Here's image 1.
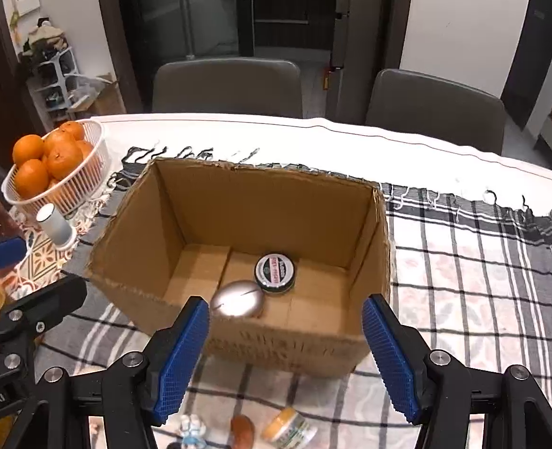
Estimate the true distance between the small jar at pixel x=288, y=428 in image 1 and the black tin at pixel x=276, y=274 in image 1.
It comes to 174 mm.
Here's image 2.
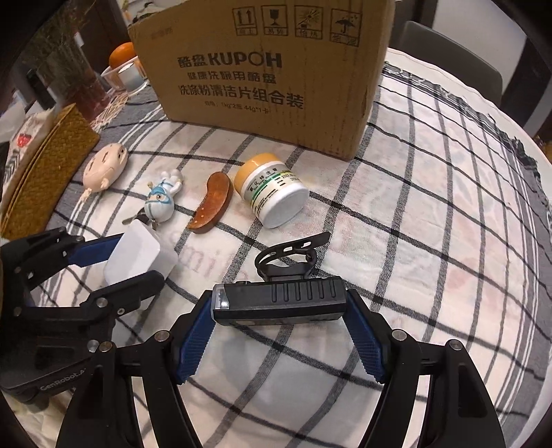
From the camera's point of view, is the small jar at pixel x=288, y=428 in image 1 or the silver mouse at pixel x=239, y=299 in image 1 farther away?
The more distant is the silver mouse.
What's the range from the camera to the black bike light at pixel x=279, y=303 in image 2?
100 mm from the camera.
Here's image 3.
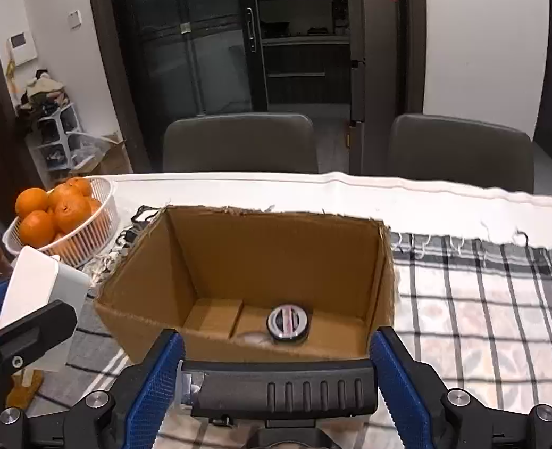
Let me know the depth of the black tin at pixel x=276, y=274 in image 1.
339 mm or so.
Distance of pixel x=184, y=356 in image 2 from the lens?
The camera is 65 mm from pixel x=184, y=356 in image 2.
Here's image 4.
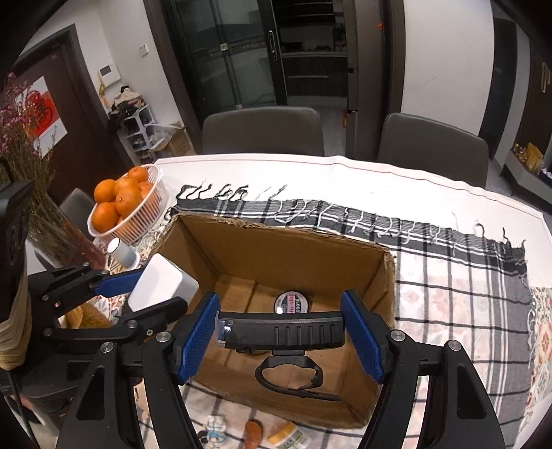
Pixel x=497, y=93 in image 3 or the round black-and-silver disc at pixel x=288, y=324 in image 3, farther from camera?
My answer is pixel x=497, y=93 in image 3.
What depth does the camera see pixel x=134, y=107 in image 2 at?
I'd estimate 266 mm.
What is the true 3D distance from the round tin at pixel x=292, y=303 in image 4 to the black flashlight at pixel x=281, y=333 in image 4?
179 mm or so.
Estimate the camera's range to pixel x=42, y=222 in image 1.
Around 348 mm.
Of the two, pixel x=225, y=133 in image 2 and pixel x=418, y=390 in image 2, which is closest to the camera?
Pixel x=418, y=390 in image 2 sits closer.
